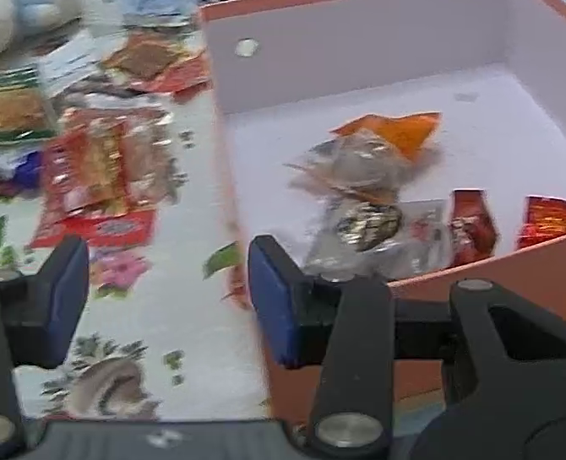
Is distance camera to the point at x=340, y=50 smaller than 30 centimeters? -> No.
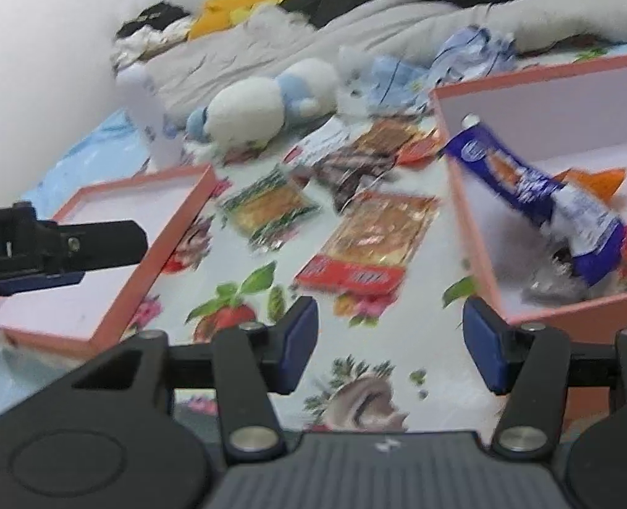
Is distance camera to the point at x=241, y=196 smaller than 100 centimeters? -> Yes.
